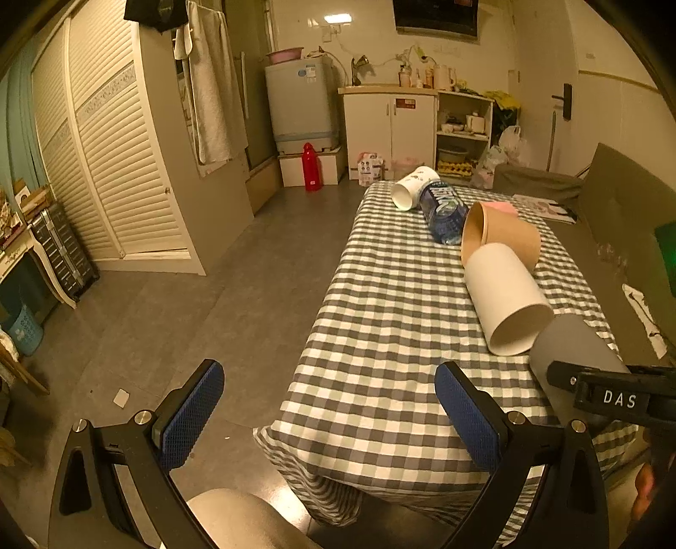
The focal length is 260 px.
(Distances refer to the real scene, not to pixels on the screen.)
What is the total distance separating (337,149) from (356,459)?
2.133 meters

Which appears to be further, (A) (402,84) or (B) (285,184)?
(B) (285,184)

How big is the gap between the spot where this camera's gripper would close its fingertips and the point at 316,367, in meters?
0.100

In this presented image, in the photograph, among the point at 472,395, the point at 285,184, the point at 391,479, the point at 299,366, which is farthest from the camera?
the point at 285,184

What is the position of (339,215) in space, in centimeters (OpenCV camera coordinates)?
(7.0, -46.2, 158.9)

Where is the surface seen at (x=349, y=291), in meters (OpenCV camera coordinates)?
(0.024, 0.003, 0.293)

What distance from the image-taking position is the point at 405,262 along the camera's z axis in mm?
328

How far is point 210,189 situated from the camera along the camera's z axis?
1.190 metres

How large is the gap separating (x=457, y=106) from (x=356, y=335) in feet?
7.587

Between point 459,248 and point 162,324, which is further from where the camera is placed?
point 162,324

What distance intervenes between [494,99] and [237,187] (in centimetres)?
210.8

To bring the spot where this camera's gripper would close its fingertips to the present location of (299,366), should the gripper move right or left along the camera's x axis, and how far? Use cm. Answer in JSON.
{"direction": "left", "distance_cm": 2.6}

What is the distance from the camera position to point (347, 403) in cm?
19.4

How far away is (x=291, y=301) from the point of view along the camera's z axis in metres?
1.052

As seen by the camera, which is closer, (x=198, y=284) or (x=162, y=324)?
(x=162, y=324)

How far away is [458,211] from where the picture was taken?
1.024 feet

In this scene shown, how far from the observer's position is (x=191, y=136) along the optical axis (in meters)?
0.956

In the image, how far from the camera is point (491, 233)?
24.4 cm

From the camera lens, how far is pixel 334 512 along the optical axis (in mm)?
218

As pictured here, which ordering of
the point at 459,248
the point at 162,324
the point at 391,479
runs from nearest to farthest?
1. the point at 391,479
2. the point at 459,248
3. the point at 162,324

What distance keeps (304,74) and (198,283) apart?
162.5 cm

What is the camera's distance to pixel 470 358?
0.209 m

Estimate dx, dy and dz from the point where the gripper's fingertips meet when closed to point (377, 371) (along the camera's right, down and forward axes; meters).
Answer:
(0.042, 0.036, 0.084)

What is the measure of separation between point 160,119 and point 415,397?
1.233 metres

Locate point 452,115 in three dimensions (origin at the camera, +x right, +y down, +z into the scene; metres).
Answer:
(1.047, -1.460, 1.645)

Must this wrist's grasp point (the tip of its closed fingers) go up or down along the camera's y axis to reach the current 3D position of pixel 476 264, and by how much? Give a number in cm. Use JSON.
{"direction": "up", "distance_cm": 5.9}

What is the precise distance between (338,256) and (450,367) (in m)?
1.175
